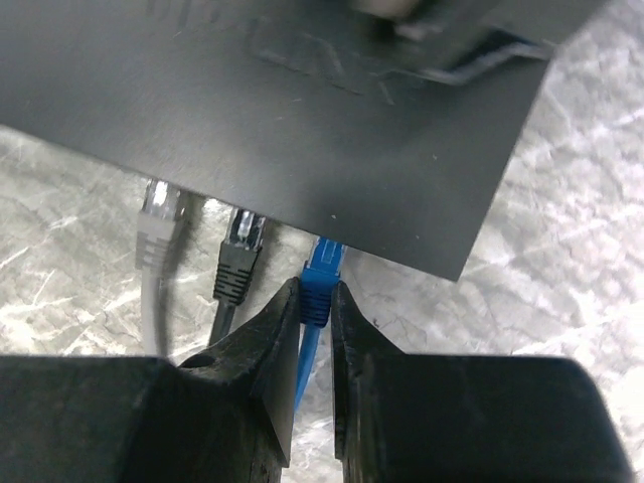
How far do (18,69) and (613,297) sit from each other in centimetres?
22.0

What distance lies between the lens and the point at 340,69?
11.4cm

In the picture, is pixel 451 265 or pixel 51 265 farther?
pixel 51 265

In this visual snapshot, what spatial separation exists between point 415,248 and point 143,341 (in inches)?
4.53

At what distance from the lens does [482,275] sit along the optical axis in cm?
15.5

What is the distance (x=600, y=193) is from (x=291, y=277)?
0.12m

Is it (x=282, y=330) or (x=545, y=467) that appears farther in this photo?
(x=282, y=330)

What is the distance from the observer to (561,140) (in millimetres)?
144

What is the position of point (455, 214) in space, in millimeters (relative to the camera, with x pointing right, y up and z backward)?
(39, 8, -124)

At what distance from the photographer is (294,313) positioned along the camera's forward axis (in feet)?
0.39

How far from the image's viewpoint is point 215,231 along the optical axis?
151mm

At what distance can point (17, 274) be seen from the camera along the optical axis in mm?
154

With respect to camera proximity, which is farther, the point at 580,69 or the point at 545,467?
the point at 580,69

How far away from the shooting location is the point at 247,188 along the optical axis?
12.1 cm

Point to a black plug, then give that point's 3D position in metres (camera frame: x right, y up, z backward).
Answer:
(236, 251), at (-0.033, -0.004, -0.141)

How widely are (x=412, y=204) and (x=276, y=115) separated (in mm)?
49

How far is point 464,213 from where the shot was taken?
0.406ft

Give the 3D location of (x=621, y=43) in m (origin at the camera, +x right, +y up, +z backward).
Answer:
(0.102, 0.068, -0.137)

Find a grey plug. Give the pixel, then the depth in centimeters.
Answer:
(157, 222), 14.1 centimeters
